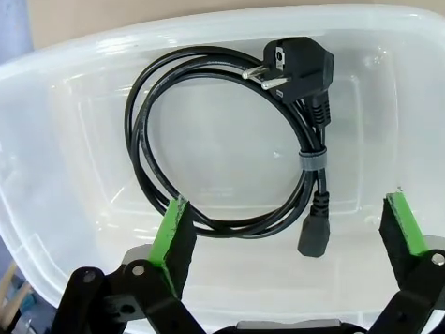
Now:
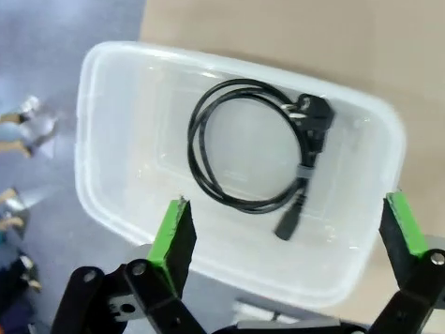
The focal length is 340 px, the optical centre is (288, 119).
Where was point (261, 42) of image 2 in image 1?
out of view
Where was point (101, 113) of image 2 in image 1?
[9, 174]
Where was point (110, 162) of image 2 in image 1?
[53, 230]
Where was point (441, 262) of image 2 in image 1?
on the gripper
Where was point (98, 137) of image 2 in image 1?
[21, 206]
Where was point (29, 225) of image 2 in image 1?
hidden
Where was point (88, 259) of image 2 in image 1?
hidden
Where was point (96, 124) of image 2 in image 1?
[9, 192]
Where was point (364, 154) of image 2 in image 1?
[393, 104]
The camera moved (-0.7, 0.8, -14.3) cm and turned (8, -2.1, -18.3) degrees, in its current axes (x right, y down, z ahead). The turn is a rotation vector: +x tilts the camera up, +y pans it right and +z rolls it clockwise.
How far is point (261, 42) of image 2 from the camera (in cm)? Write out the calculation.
In image 1: out of view, so can't triangulate
Depth by eye ≈ 38.7 cm
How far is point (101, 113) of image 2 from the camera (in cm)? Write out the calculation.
In image 1: (9, 174)
Lens distortion: too large to triangulate
Depth by eye ≈ 34.9 cm
